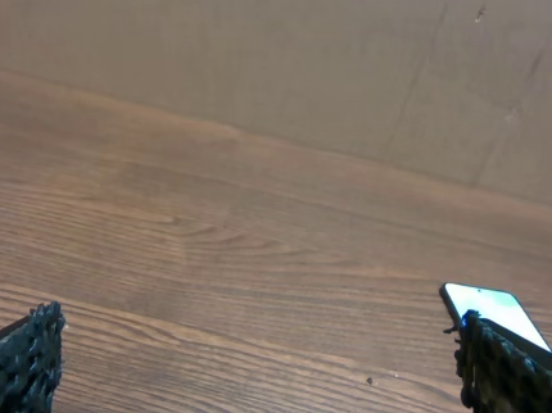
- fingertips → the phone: 37.5cm
